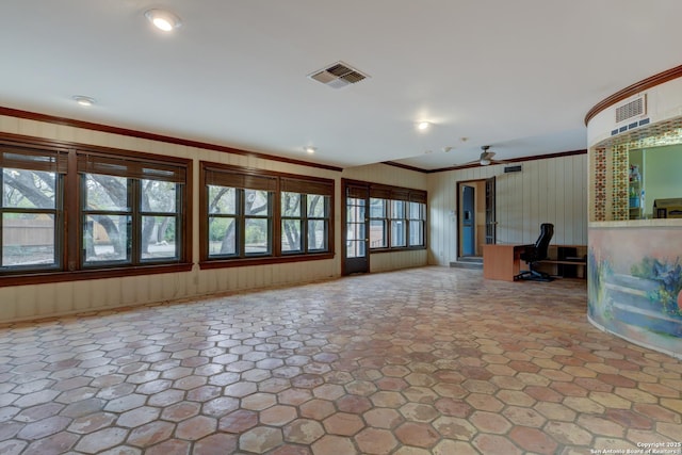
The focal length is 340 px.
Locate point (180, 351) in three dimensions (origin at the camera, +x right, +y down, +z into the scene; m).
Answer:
(-1.44, 1.11, 3.07)

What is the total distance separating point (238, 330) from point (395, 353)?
1.71m

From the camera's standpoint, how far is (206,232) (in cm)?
559

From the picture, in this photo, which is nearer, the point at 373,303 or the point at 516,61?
the point at 516,61

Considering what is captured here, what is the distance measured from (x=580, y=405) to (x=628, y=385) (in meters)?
0.59

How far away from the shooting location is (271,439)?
180 cm

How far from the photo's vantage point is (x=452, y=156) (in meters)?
7.70

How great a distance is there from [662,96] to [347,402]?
3.80m

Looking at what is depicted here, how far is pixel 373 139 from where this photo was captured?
17.6ft

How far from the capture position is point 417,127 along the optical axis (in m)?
4.75

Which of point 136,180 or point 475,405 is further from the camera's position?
point 136,180

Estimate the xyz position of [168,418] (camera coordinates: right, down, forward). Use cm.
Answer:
(-101, 111, 200)

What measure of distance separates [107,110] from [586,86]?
5.22 m

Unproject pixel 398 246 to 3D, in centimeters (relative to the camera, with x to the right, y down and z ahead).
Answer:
(153, 51, 916)

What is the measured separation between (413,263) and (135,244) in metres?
6.80

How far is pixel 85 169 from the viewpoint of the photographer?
4.45 metres

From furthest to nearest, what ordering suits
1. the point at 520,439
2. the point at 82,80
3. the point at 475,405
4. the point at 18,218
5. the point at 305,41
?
the point at 18,218, the point at 82,80, the point at 305,41, the point at 475,405, the point at 520,439

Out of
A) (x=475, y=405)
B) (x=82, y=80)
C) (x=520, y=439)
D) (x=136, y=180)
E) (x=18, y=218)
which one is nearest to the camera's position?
(x=520, y=439)

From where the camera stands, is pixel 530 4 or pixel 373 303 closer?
pixel 530 4

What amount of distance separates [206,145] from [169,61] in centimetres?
284

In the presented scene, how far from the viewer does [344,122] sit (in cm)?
450

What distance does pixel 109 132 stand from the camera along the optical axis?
183 inches

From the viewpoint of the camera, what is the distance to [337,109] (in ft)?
13.1
